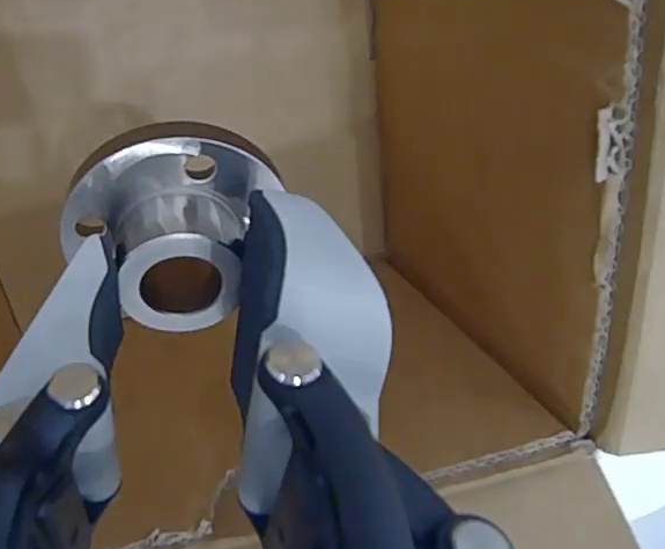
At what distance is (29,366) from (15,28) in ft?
0.670

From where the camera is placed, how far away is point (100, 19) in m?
0.229

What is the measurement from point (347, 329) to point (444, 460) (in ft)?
0.429

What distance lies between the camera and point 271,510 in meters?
0.092

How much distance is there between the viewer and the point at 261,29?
0.257 m

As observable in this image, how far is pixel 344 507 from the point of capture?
7.1 cm

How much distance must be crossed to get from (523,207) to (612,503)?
105mm

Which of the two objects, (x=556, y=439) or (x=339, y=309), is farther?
(x=556, y=439)

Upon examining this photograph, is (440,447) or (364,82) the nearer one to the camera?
(440,447)

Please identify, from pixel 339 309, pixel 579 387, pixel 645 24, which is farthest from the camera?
pixel 579 387

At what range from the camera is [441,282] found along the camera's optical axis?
28.4 centimetres

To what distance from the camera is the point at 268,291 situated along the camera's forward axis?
9.7 cm

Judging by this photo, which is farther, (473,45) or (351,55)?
(351,55)

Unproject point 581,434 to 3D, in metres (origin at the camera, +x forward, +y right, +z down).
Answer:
(0.217, 0.086, 0.057)

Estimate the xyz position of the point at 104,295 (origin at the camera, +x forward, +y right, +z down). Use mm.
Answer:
(102, -44, 5)

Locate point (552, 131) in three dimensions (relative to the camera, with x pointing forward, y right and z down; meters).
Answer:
(0.185, 0.067, -0.044)

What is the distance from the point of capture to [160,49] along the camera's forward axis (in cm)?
24.4

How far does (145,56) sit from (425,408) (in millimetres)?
198

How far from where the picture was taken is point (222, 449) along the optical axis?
218 millimetres

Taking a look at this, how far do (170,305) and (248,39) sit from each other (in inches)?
7.02

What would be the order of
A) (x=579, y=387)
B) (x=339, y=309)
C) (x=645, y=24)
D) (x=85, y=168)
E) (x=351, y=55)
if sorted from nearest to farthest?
(x=339, y=309) → (x=85, y=168) → (x=645, y=24) → (x=579, y=387) → (x=351, y=55)

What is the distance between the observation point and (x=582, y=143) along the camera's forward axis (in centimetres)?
17.5

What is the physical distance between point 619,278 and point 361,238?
0.162 m
